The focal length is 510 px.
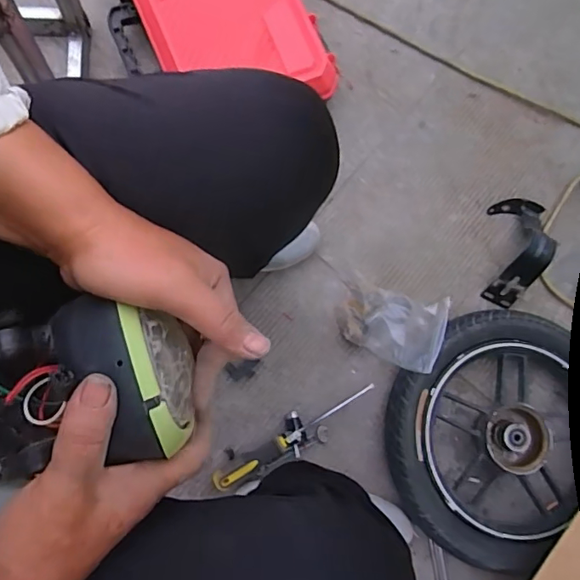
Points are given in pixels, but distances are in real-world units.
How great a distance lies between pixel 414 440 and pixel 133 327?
0.525 m

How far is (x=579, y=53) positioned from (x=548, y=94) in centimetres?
9.5

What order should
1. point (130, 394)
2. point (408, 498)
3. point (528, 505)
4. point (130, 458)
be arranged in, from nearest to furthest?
1. point (130, 394)
2. point (130, 458)
3. point (408, 498)
4. point (528, 505)

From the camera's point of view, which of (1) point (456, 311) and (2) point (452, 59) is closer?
(1) point (456, 311)

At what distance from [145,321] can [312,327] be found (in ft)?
1.689

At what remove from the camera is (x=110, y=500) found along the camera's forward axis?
0.267 meters

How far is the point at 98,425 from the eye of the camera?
0.827ft

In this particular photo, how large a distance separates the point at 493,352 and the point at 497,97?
459 millimetres

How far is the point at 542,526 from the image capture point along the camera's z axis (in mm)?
695

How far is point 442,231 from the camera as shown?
2.706ft

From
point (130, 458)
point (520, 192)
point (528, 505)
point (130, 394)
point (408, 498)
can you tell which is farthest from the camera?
point (520, 192)

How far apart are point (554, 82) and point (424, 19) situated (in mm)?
254

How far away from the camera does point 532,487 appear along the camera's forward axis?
29.29 inches

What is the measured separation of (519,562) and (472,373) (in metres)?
0.258

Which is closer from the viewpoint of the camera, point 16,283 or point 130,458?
point 130,458

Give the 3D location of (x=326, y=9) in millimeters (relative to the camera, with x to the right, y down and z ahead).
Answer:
(63, -490, 888)

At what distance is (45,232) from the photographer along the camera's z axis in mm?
265

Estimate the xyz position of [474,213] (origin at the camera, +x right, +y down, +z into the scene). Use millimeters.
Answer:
(306, -126, 840)

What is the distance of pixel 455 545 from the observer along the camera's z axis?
678mm

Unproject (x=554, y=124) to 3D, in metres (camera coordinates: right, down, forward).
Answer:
(0.463, -0.290, 0.891)

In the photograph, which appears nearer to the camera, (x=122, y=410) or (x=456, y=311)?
(x=122, y=410)

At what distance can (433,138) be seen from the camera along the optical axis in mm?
865

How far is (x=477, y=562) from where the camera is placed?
2.231 feet
